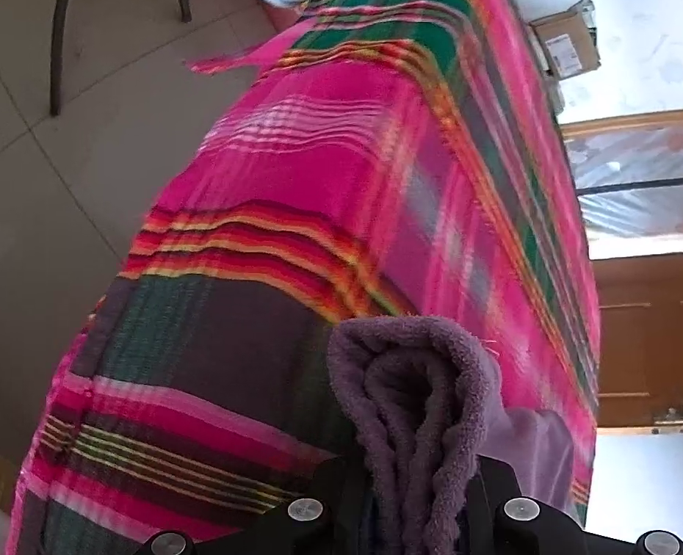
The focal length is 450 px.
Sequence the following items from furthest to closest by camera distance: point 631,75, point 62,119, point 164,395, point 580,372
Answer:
point 631,75 → point 62,119 → point 580,372 → point 164,395

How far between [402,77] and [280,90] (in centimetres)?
5.9

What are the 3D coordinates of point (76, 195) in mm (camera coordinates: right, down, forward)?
(-475, -147, 696)

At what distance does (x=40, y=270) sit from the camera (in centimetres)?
63.5

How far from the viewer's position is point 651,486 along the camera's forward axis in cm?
121.4

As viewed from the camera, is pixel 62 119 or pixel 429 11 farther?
pixel 62 119

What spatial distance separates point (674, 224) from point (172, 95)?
2052 mm

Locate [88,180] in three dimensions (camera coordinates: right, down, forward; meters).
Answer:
(-0.462, -0.175, 0.715)

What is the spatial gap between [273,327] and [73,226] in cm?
73.4

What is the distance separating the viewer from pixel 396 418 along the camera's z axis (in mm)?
93

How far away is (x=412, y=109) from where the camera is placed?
20.3 cm

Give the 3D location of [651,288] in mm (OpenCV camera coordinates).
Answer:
(1337, 31, 1645)

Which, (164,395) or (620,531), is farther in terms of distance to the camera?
(620,531)

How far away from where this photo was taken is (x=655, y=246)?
5.894ft

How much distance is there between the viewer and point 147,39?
0.801 meters

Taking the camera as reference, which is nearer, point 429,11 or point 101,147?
point 429,11

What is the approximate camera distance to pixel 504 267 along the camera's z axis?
305 millimetres

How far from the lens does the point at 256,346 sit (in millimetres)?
118

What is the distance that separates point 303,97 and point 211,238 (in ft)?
0.268

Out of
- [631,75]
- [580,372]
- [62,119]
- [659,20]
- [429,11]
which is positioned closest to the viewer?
[429,11]

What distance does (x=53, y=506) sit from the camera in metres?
0.087

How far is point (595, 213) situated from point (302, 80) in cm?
205.5

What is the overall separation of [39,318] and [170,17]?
2.196 ft
